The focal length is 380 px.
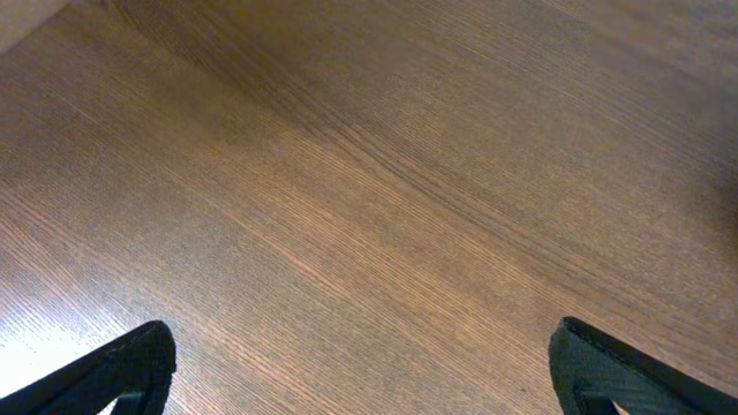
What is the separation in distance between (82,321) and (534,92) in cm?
43.5

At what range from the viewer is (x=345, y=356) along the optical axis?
27.7 centimetres

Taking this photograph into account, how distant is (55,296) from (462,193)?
33.4cm

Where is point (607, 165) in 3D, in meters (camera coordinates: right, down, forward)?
(0.217, -0.040, 0.339)

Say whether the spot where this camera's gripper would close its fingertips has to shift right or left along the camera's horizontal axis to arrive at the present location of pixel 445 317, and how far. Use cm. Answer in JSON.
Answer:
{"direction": "right", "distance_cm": 6.0}

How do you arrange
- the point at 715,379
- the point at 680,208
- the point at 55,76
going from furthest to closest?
the point at 55,76, the point at 680,208, the point at 715,379

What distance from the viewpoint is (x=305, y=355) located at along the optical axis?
27.6cm

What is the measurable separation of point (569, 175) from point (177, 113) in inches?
14.22

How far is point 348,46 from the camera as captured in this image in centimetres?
37.5

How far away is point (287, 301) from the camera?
289mm

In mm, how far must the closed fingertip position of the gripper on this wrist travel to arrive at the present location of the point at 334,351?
198

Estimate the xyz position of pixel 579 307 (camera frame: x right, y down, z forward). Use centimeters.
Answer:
(16.6, 7.8, 29.4)

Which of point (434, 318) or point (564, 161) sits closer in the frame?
point (434, 318)

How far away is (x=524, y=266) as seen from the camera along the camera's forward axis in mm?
304

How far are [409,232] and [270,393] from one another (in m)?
0.160

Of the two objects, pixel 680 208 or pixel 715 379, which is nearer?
pixel 715 379

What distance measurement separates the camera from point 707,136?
35.3 cm

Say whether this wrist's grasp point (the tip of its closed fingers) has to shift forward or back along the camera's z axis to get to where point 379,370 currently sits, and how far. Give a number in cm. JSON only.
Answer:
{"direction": "forward", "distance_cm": 17.9}

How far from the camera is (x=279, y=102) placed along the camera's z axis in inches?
13.81

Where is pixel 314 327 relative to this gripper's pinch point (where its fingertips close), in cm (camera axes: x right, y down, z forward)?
(-4.1, 5.6, 18.8)

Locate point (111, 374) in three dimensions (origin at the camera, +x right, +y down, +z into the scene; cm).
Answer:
(-4.9, 3.1, 7.0)

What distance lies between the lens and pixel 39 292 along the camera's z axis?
285mm

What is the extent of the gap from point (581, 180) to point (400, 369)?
0.747 feet

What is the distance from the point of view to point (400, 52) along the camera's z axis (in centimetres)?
37.5

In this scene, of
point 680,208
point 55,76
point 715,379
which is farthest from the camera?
point 55,76

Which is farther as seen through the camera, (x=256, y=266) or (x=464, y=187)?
(x=464, y=187)

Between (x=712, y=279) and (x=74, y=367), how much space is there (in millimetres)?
413
